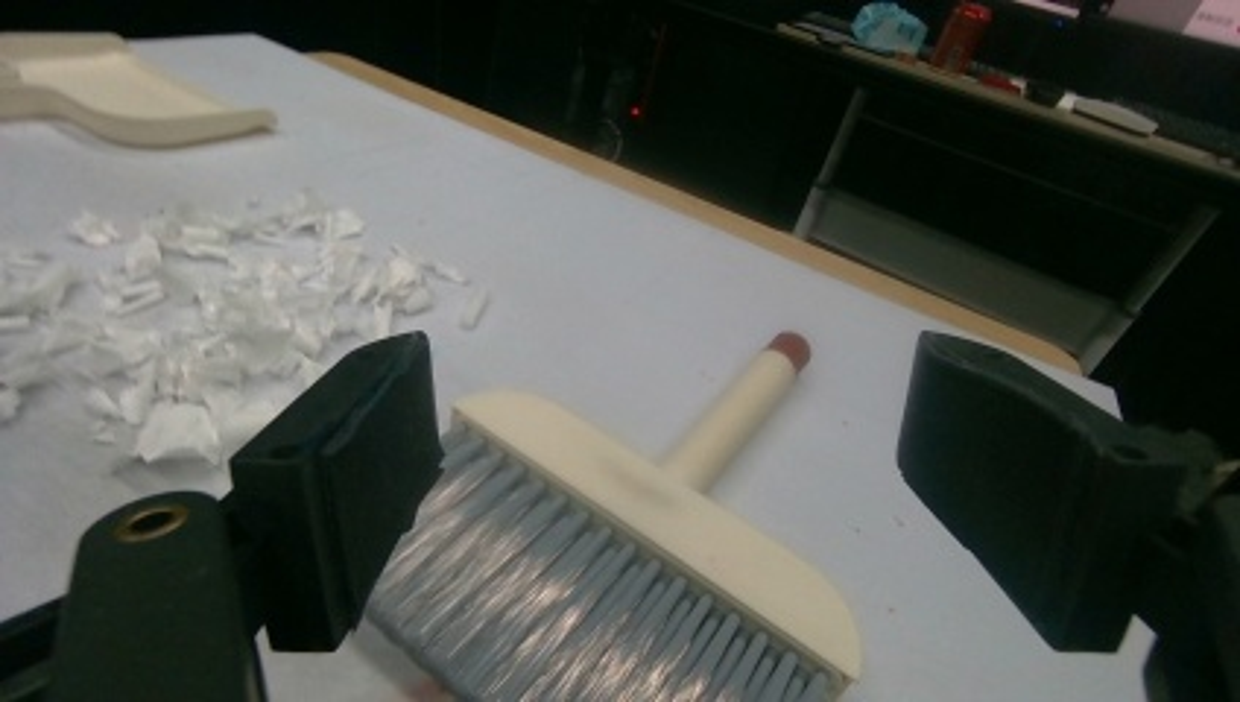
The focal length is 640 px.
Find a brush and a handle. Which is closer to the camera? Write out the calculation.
Brush: pixel (580, 586), depth ≈ 19.2 cm
Handle: pixel (694, 460), depth ≈ 25.7 cm
Compare the depths: 19.2 < 25.7
Answer: brush
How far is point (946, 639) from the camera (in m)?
0.231
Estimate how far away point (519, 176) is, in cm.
48.1
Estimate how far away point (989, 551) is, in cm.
8.1
